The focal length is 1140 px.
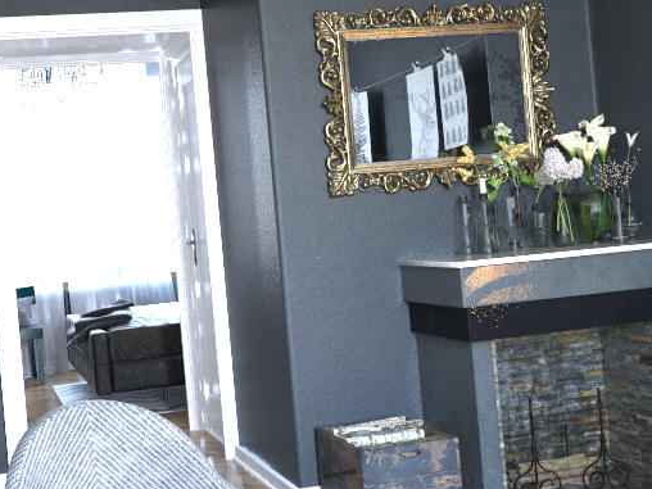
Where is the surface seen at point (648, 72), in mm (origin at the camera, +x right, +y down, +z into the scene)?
(1305, -699, 4718)

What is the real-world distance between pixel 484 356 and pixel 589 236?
0.82 meters

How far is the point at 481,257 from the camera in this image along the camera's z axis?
447cm

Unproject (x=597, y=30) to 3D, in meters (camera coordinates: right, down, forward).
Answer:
(1.18, -0.94, 5.05)

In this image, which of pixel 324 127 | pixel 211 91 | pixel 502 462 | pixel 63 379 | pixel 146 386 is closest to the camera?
pixel 502 462

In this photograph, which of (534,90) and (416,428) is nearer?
(416,428)

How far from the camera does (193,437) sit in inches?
253

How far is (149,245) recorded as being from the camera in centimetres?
1018

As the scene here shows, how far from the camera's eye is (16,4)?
544cm

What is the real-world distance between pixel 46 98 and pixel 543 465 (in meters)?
6.63

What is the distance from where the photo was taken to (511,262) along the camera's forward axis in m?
4.30

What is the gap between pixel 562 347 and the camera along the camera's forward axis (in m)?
5.00

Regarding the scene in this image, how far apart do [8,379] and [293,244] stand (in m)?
1.69

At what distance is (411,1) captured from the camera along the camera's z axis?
15.9 feet

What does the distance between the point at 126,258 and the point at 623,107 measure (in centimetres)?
607

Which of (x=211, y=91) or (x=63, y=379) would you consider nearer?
(x=211, y=91)

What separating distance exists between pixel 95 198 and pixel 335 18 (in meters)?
5.75

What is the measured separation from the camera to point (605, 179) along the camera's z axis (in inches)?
190

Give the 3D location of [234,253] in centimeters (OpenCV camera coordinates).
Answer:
(-44, 4, 546)

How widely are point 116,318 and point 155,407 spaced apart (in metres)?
0.65

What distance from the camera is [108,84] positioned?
397 inches

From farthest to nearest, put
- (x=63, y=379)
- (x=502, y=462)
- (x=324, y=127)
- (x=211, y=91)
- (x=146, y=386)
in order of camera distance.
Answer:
(x=63, y=379) > (x=146, y=386) > (x=211, y=91) > (x=324, y=127) > (x=502, y=462)

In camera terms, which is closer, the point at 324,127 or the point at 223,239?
the point at 324,127
